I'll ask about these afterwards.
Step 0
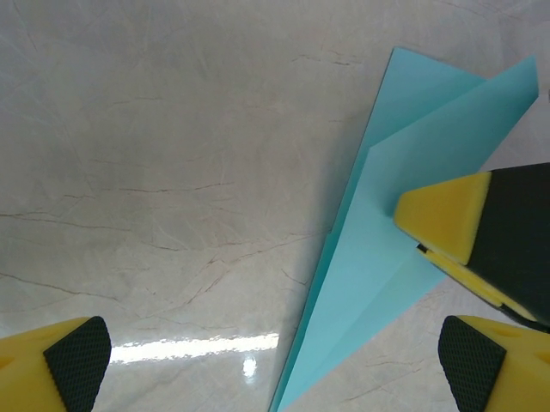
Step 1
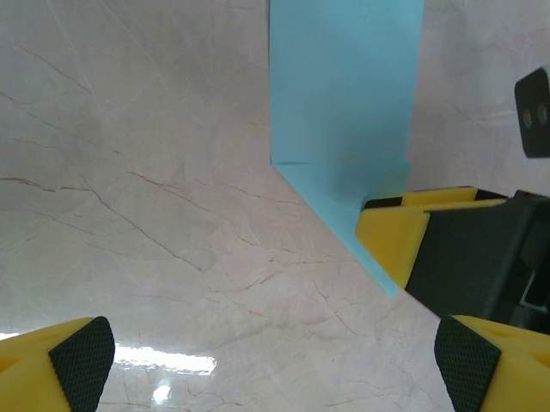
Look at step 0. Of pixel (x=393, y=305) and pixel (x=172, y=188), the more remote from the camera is pixel (x=393, y=305).
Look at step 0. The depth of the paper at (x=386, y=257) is sixteen centimetres.
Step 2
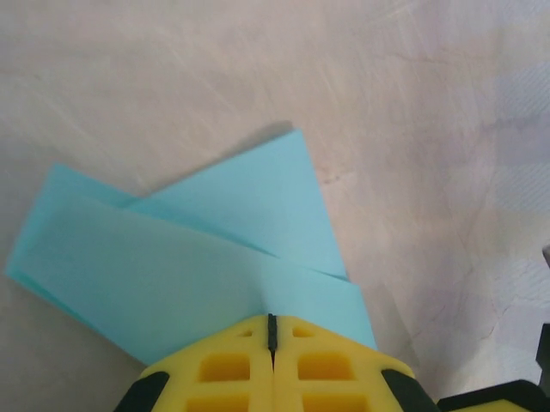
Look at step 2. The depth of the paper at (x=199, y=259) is eight centimetres.
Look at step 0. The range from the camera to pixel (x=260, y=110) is fifteen centimetres.
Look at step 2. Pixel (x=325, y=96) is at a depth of eleven centimetres.
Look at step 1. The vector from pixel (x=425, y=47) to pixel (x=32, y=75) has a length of twenty-two centimetres.
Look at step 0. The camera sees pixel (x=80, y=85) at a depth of eleven centimetres.
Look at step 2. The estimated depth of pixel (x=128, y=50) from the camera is seven centimetres.
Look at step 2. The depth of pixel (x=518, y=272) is twenty-four centimetres.
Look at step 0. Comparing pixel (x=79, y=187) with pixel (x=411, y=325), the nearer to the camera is pixel (x=79, y=187).
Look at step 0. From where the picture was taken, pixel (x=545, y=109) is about twenty-four centimetres away.
